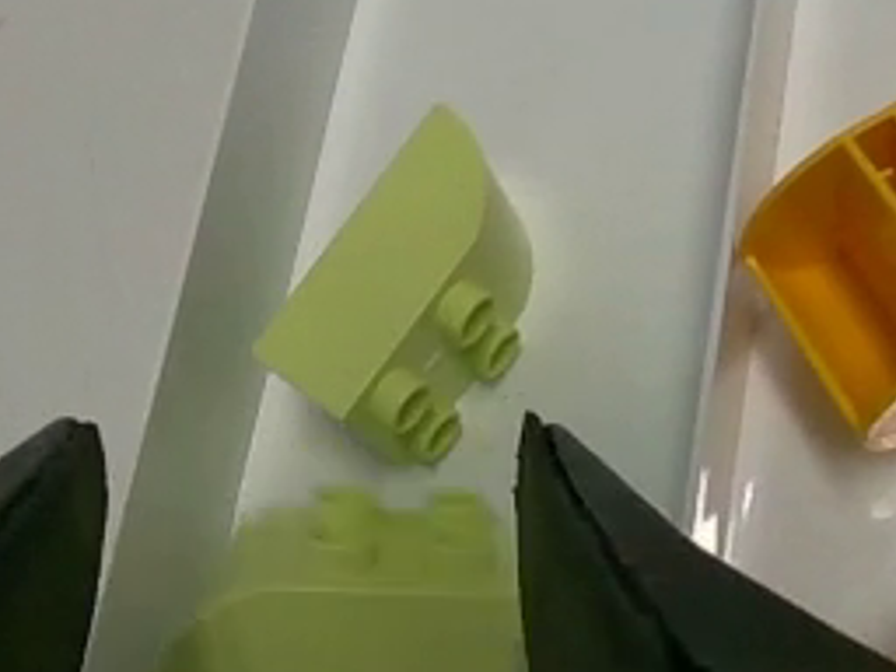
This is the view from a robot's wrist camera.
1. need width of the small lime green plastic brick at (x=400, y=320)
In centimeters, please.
~3.6 centimeters
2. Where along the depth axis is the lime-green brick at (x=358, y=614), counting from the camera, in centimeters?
~19.2 centimeters
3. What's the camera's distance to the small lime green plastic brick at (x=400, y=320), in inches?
~7.9 inches
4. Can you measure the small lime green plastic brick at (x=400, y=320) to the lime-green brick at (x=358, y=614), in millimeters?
~42 millimeters
